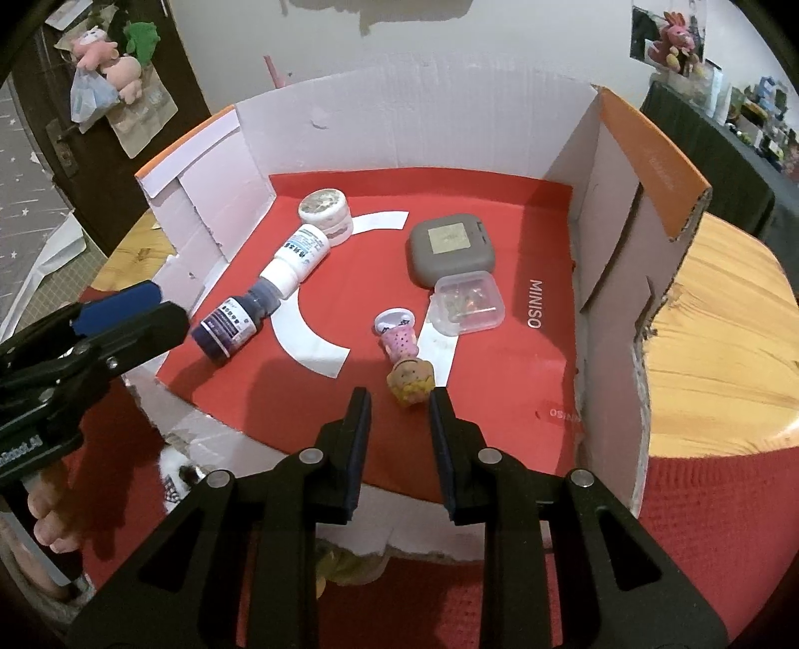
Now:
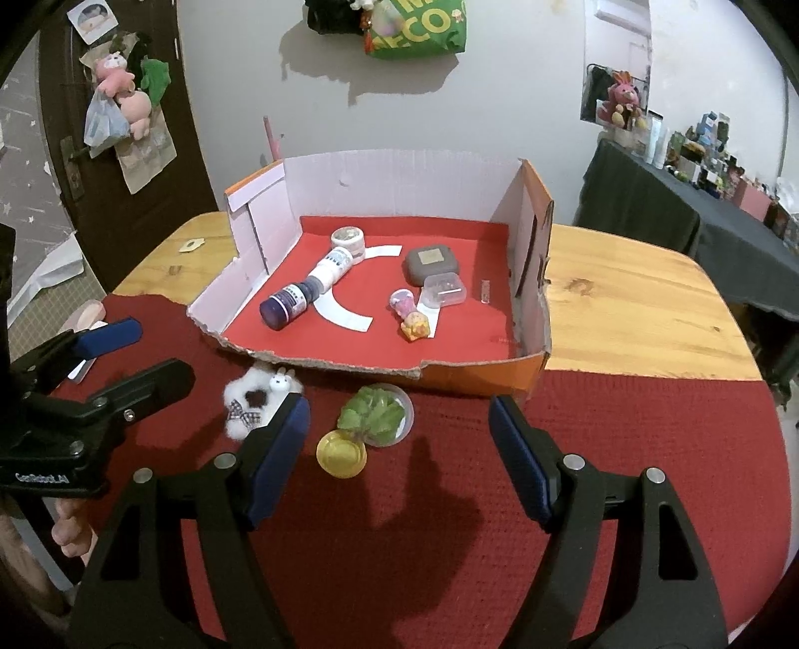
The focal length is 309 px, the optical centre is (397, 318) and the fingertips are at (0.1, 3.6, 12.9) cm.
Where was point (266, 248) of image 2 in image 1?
[217, 230]
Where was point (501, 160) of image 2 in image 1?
[561, 78]
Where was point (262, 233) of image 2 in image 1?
[208, 212]
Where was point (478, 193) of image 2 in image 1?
[524, 130]
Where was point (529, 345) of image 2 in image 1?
[598, 433]
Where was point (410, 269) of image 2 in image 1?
[415, 259]
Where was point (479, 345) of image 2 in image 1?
[516, 422]
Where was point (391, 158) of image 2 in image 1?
[384, 79]
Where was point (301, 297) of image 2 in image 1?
[244, 320]
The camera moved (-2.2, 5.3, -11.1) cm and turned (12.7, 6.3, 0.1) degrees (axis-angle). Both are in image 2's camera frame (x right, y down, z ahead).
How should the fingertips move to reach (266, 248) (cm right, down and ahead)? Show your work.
In image 1: (217, 230)
Lens distortion: too large to triangulate
Estimated depth ≈ 31.9 cm
Right of the camera ≈ -14.8 cm
Down from the camera ≈ -7.8 cm
Offset = (right, down, depth) − fingertips = (-14.8, -7.8, 31.9) − (0.1, 3.6, 12.9) = (-14.9, -11.4, 19.0) cm
If I closed now, would that point be between the fingertips? no
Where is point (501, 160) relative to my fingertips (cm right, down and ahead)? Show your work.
In image 1: (561, 78)
Lens distortion: too large to triangulate
Estimated depth ≈ 27.0 cm
Right of the camera ≈ 10.5 cm
Down from the camera ≈ -15.9 cm
Offset = (right, down, depth) − fingertips = (10.5, -15.9, 27.0) − (0.1, 3.6, 12.9) = (10.4, -19.5, 14.1) cm
If I closed now, would that point be between the fingertips? no
